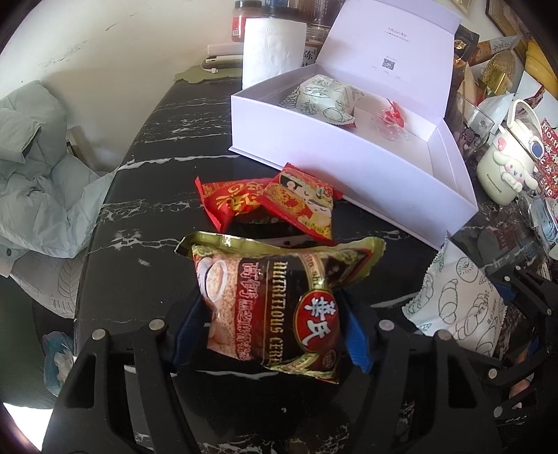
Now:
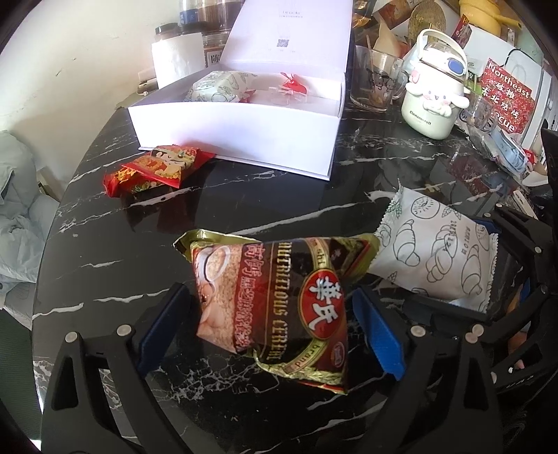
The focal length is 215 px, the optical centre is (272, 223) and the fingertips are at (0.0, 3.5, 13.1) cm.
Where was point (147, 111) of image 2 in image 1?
[253, 109]
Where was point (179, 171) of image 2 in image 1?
[327, 223]
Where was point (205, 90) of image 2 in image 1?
[318, 99]
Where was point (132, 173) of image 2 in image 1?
[255, 204]
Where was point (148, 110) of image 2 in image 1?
[255, 108]
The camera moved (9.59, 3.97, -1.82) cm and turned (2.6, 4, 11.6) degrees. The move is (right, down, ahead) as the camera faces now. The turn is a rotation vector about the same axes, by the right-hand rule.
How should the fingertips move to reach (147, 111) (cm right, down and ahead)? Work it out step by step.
Same point in image 1: (253, 109)
Lens distortion: too large to triangulate
Depth by eye ≈ 17.2 cm
Right of the camera ≈ -12.9 cm
Down from the camera ≈ -11.6 cm
From the fingertips = (right, down, depth) − fingertips = (-12.9, -11.6, 17.2) − (0.0, 3.5, 13.1) = (-12.9, -15.1, 4.1) cm
Would the fingertips close on that exact spot? no
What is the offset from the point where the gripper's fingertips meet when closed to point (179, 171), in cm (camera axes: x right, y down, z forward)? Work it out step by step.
Same point in image 1: (327, 223)
Lens distortion: too large to triangulate
Depth by eye ≈ 14.7 cm
Right of the camera ≈ -6.9 cm
Down from the camera ≈ -3.9 cm
From the fingertips = (right, down, depth) − fingertips = (-6.9, -3.9, 14.7) − (0.0, 3.5, 13.1) = (-6.9, -7.4, 1.6) cm
Would the fingertips close on that exact spot? no
